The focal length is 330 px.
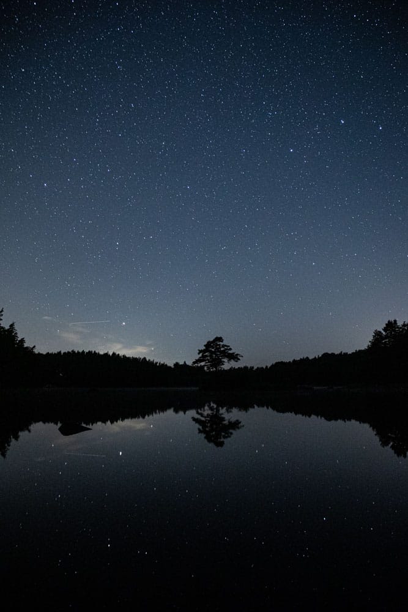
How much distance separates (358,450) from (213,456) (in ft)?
17.4

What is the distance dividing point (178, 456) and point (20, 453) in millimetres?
5840

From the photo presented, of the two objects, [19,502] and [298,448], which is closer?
[19,502]

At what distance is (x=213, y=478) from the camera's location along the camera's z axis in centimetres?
887

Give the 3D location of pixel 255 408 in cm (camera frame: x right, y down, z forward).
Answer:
(428, 843, 2692)

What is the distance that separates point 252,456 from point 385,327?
69052mm

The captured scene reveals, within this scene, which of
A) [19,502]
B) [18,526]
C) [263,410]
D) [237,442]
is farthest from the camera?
[263,410]

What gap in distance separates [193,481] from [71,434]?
9.72 m

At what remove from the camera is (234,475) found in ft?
29.9

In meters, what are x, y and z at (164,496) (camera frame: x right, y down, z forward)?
(-0.91, 4.43, 7.64)

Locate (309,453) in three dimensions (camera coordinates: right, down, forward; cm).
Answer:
(372, 520, 1152)

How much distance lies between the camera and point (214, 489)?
26.4 feet

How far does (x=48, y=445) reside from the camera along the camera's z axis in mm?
13344

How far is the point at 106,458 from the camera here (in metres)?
11.3

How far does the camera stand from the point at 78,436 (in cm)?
1540

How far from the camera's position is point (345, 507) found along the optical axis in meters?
6.90

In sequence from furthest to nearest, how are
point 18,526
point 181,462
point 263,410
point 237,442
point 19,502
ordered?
1. point 263,410
2. point 237,442
3. point 181,462
4. point 19,502
5. point 18,526

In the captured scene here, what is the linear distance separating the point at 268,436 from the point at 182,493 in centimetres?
771

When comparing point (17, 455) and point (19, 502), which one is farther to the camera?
point (17, 455)

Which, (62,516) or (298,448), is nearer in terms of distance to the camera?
(62,516)

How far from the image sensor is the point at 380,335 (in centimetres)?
6919

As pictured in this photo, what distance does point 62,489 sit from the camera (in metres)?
8.14

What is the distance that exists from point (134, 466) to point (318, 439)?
7809mm
